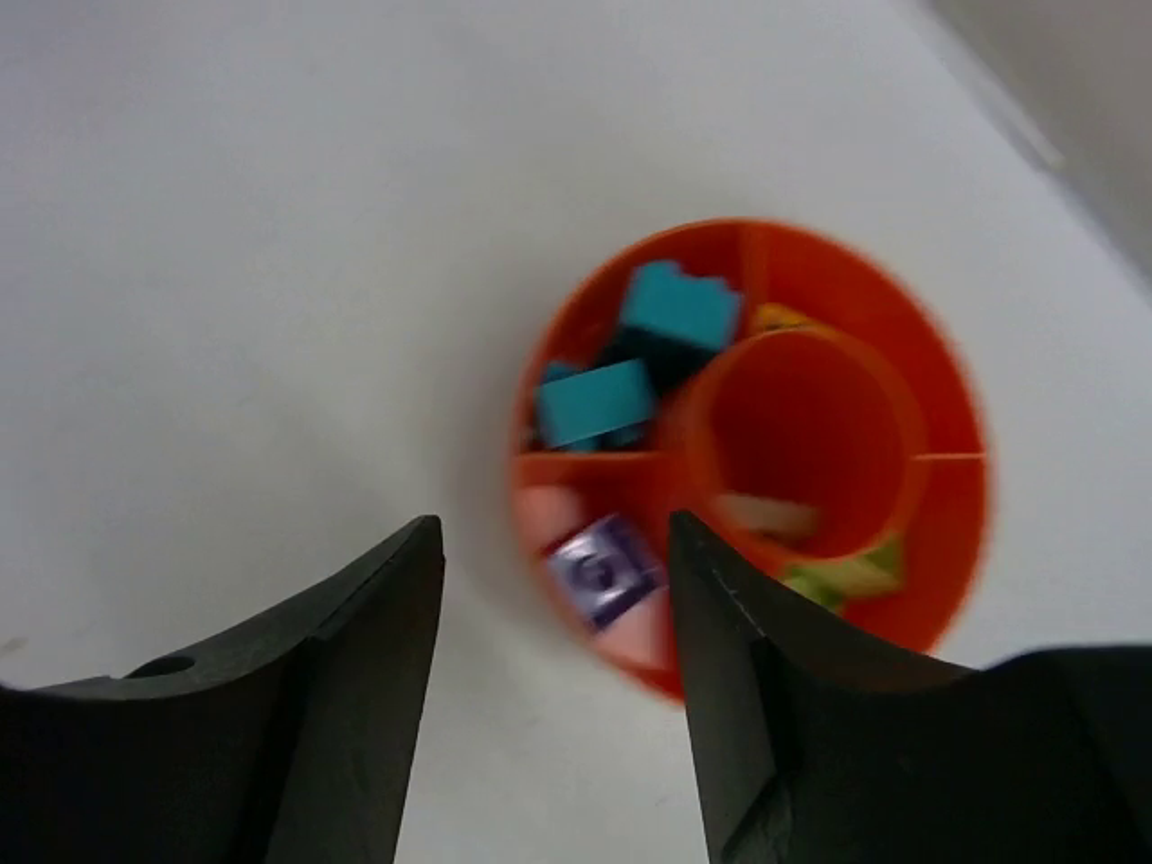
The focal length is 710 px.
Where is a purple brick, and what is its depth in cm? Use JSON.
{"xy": [605, 567], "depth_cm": 20.9}
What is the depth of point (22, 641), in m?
0.246
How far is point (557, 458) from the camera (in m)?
0.201
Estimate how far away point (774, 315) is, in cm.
22.8
